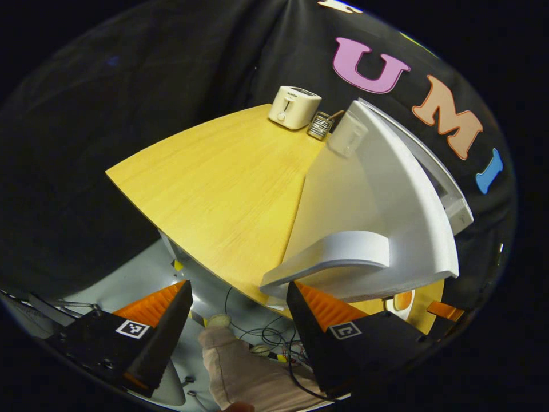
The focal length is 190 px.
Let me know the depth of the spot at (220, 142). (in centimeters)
42 centimeters.
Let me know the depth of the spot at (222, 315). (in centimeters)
72 centimeters.
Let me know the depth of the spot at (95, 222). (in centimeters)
40 centimeters.
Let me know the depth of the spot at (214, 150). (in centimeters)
40 centimeters.
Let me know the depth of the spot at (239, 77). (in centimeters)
64 centimeters.
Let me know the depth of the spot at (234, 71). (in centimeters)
58 centimeters.
